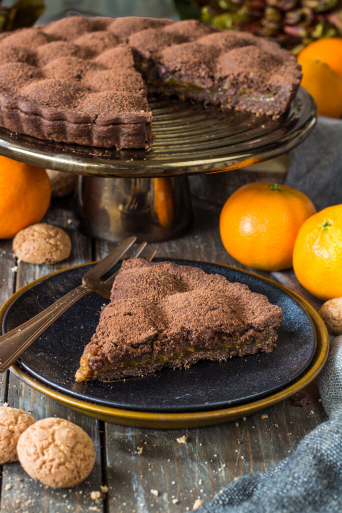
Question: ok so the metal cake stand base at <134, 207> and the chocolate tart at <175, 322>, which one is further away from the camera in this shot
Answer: Comparing the metal cake stand base at <134, 207> with the chocolate tart at <175, 322>, the object at greater depth is the metal cake stand base.

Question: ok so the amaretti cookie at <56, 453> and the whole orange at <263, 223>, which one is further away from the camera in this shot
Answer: Comparing the amaretti cookie at <56, 453> with the whole orange at <263, 223>, the object at greater depth is the whole orange.

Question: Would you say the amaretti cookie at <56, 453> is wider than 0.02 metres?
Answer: Yep

